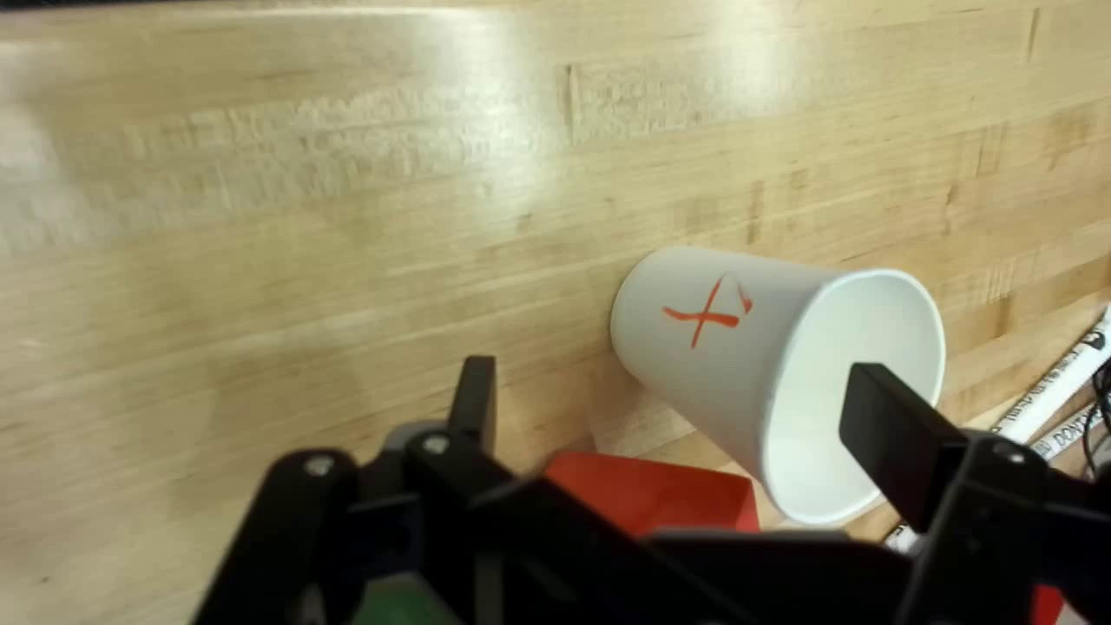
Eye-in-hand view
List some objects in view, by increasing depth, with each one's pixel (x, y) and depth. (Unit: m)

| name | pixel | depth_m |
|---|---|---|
| white paper cup | [758, 353] | 0.171 |
| red block | [640, 497] | 0.214 |

